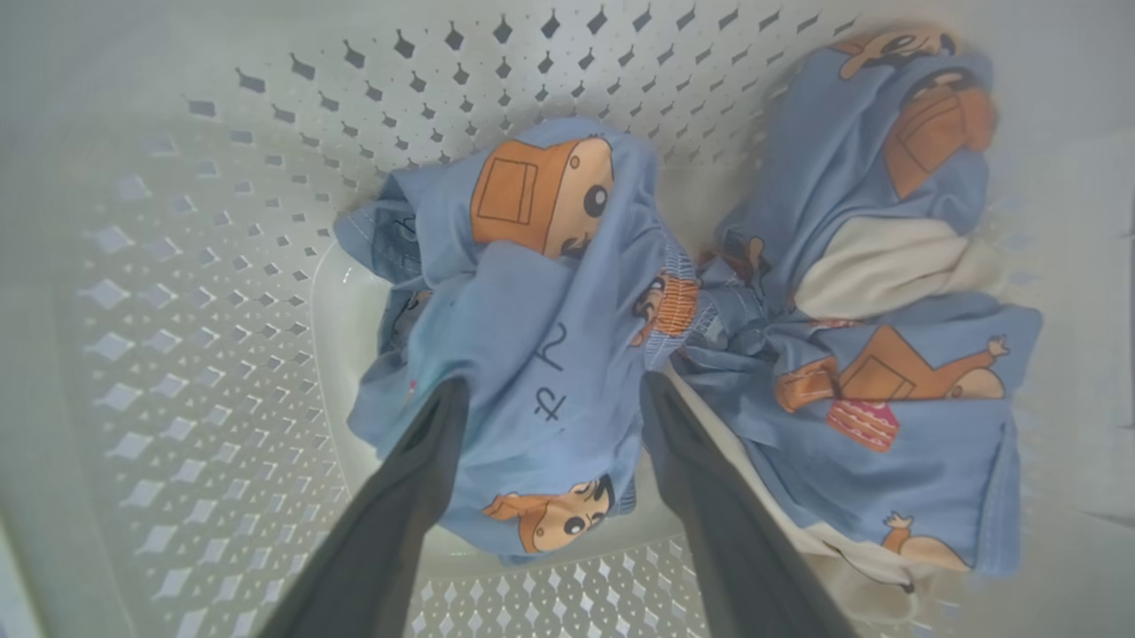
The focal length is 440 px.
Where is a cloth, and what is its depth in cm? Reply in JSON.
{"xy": [526, 251], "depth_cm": 11.6}
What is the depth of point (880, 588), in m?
0.14
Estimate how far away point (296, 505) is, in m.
0.15
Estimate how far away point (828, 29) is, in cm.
11.6
